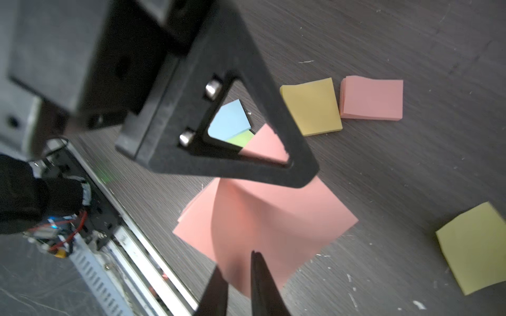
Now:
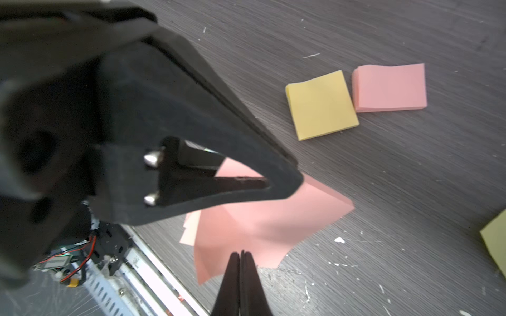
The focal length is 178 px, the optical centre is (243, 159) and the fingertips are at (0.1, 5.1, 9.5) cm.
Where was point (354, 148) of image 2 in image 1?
[336, 150]
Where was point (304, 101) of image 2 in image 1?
[296, 102]
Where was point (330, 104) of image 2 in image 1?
[319, 107]
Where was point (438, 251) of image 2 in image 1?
[400, 247]
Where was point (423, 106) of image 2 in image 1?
[399, 118]
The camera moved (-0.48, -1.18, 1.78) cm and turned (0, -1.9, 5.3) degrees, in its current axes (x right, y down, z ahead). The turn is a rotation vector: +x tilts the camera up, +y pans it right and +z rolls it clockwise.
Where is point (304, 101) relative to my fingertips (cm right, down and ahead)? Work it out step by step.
Same point in image 1: (296, 102)
Lens distortion: small
Corrected for the turn = (296, 102) rotated by (0, 1.9, -5.3) degrees = (297, 96)
Parallax in x = 297 - 304 = -7 px, too small to triangulate
Depth: about 24.0 cm
Right of the camera: about 8.3 cm
Down from the camera: about -7.4 cm
From the fingertips = (right, down, depth) - fingertips = (8.3, -7.4, 24.0) - (0.1, 5.1, 9.5) = (8.2, -12.5, 14.5) cm
Between the fingers? no
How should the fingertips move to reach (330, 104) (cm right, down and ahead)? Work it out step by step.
Same point in image 1: (319, 107)
Lens distortion: small
Corrected for the turn = (319, 107) rotated by (0, 1.9, -5.3) degrees = (321, 99)
Parallax in x = 321 - 330 = -9 px, too small to triangulate
Depth: about 23.3 cm
Right of the camera: about 11.5 cm
Down from the camera: about -6.8 cm
From the fingertips = (right, down, depth) - fingertips = (11.5, -6.8, 23.3) - (0.1, 5.1, 9.5) = (11.4, -11.9, 13.8) cm
Between the fingers? no
